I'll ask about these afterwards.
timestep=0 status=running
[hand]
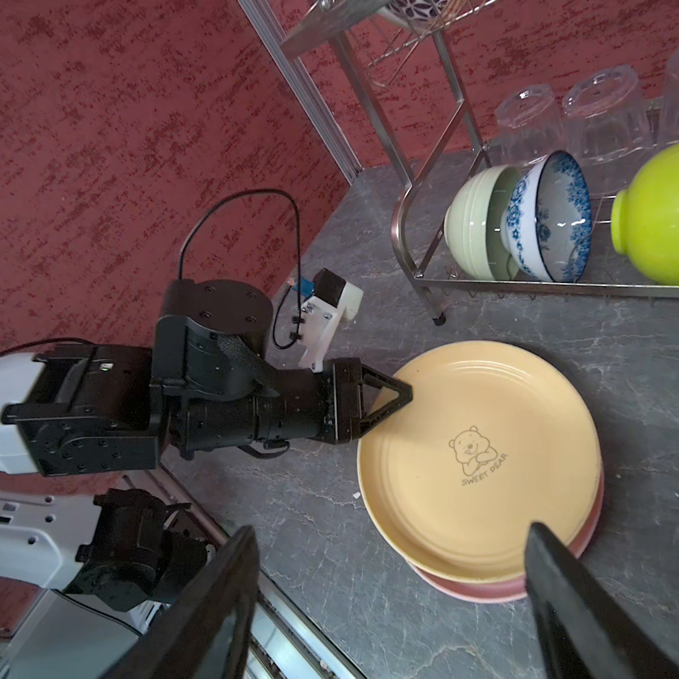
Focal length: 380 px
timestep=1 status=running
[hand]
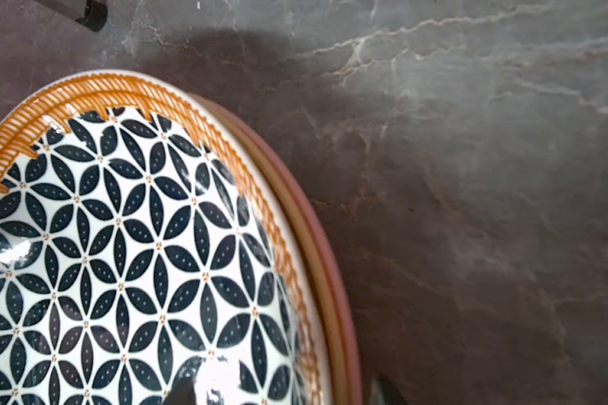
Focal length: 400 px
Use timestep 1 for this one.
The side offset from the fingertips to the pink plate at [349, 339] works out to 2.1 cm to the right.
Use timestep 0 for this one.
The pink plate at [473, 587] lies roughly 25.0 cm from the fingertips.
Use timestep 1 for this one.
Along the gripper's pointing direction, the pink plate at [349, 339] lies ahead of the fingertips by 1.4 cm.
